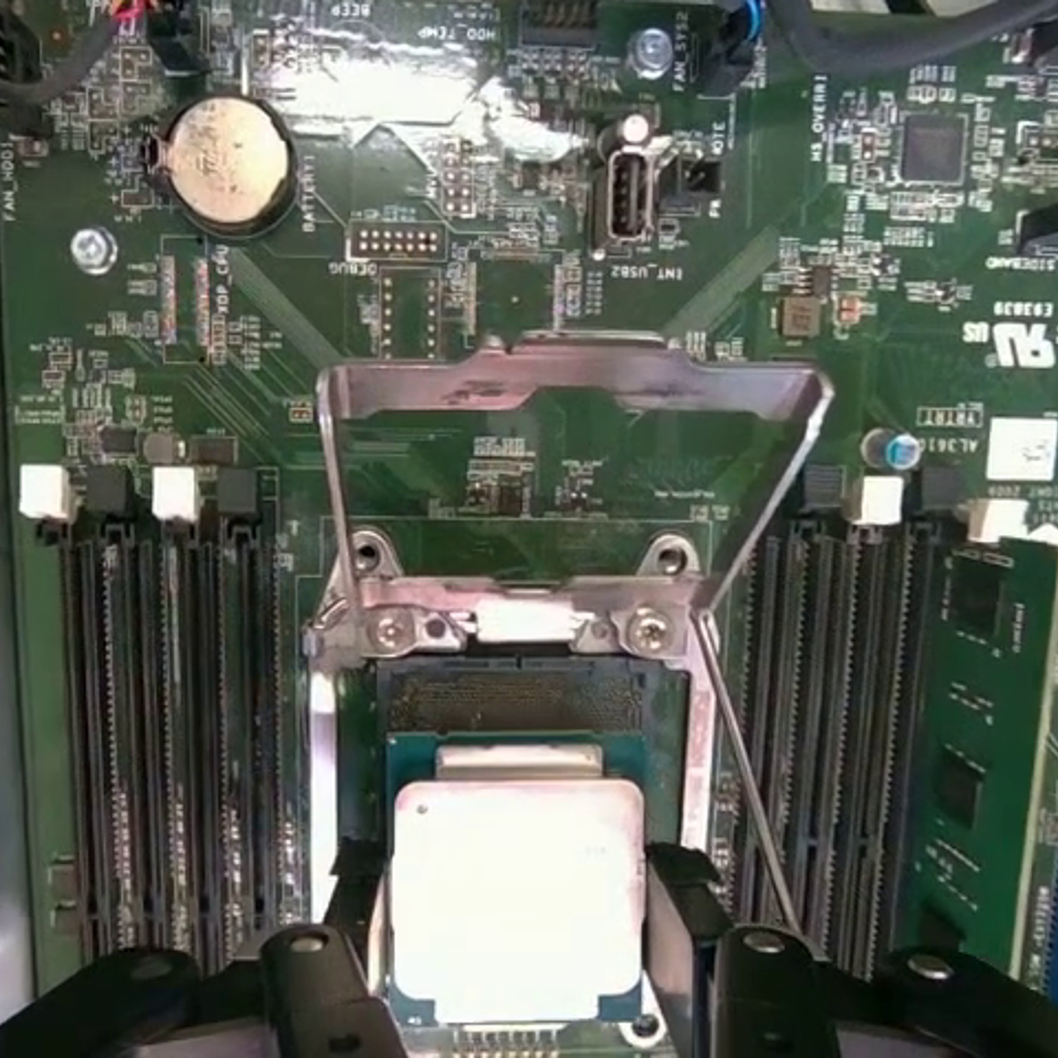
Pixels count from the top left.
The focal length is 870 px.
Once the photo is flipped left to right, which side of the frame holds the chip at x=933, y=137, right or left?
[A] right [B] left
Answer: [B]
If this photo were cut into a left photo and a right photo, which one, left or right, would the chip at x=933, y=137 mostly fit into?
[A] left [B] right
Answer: [B]
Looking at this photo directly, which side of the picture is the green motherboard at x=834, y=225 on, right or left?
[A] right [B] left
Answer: [A]
